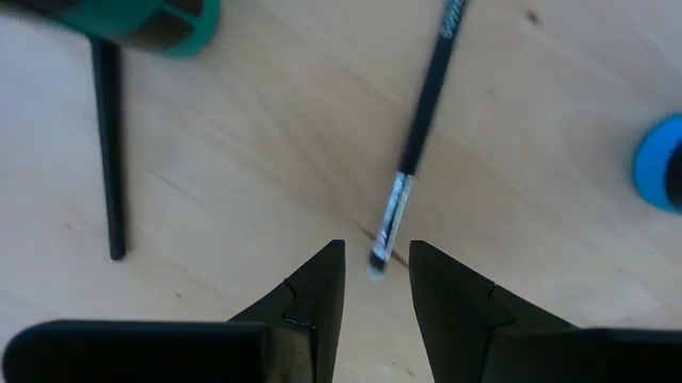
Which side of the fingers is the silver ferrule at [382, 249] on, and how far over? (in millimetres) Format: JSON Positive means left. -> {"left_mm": -3}
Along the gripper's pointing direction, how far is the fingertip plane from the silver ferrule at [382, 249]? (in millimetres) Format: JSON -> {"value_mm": 13}
